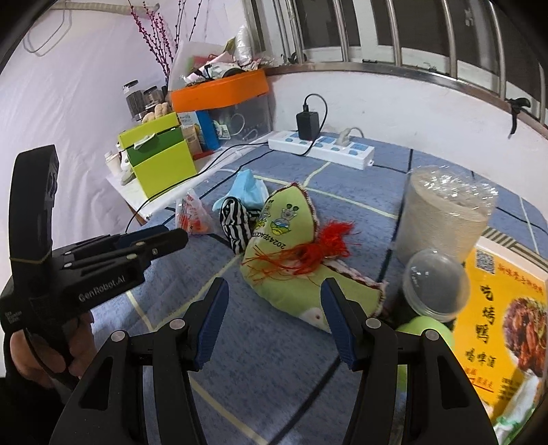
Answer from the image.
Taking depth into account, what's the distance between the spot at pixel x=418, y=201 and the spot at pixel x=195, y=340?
19.4cm
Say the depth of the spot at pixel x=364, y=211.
28.8cm
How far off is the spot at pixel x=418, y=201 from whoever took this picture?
15.5cm
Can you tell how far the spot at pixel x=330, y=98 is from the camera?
48.1cm
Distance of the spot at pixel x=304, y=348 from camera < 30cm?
Yes
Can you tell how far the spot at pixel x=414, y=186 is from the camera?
15.7cm
